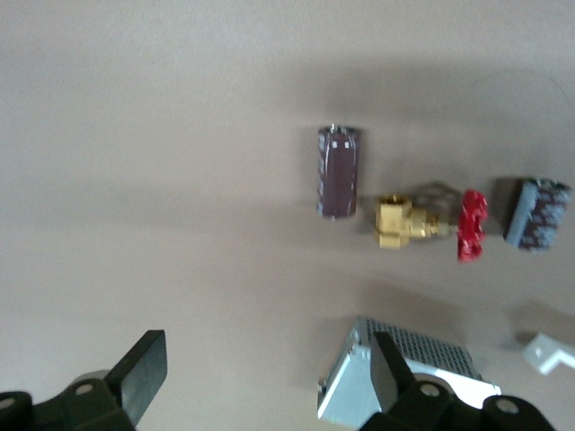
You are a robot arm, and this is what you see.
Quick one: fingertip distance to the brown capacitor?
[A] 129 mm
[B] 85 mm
[A]
